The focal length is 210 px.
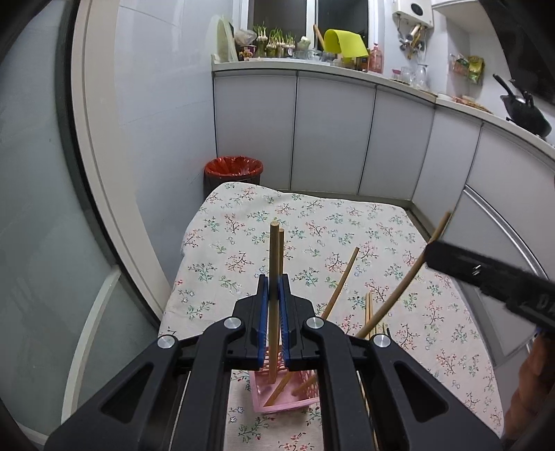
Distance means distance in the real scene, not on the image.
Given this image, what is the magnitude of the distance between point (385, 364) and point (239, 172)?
0.98 meters

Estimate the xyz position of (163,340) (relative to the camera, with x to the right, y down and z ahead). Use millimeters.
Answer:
(-41, 41, 64)

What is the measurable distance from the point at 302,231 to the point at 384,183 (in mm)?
878

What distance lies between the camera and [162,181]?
0.54 meters

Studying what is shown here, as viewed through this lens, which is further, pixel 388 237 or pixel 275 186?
pixel 275 186

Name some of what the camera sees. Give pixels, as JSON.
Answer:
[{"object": "pink holder", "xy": [280, 400]}]

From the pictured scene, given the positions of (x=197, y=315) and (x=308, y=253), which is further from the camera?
(x=308, y=253)

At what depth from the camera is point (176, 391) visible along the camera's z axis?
5.3cm

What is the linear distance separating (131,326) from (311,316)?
0.30m

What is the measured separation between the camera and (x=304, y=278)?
39.2 centimetres

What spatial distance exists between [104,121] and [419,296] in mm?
583

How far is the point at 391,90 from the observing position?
2.555 feet

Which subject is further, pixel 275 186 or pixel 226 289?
pixel 275 186

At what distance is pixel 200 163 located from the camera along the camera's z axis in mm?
828

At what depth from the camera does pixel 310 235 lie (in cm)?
49.1

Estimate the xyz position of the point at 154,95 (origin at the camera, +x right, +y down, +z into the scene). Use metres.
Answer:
(-0.309, -0.348, 0.409)

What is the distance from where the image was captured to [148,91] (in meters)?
0.38

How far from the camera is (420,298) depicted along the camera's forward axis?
0.34 meters
